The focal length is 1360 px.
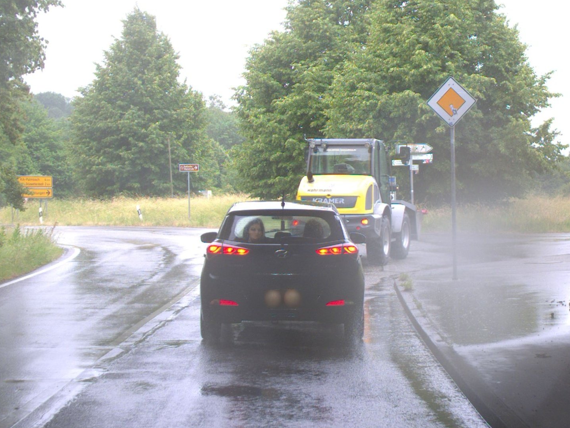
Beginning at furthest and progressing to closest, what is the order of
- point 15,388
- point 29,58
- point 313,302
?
point 29,58 → point 313,302 → point 15,388

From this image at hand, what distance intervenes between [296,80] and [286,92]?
1304mm

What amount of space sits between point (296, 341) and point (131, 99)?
6459 cm

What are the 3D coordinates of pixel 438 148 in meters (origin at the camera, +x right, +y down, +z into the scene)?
(5.51, -2.36, 48.78)

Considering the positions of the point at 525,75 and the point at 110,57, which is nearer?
the point at 525,75

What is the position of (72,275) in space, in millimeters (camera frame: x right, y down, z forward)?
(-3696, 1064, 23627)

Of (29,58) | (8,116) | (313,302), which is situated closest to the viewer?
(313,302)

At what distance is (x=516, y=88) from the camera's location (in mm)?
51918

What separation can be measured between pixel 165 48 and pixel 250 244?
65073 mm

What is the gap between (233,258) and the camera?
44.3ft

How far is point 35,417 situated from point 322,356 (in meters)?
4.46

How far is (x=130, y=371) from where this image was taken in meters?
11.6

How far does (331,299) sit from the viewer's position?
13.3m

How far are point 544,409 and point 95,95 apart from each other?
2825 inches

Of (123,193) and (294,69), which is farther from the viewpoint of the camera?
(123,193)

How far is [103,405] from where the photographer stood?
983 cm

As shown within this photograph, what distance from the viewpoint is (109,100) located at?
77.8 meters

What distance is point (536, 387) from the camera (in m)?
10.1

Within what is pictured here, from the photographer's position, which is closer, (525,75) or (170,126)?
(525,75)

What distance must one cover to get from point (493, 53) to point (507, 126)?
2.74 m

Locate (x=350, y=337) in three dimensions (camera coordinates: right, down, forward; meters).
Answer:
(0.65, 1.21, 13.44)

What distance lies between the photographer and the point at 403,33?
174ft

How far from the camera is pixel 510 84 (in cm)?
5208
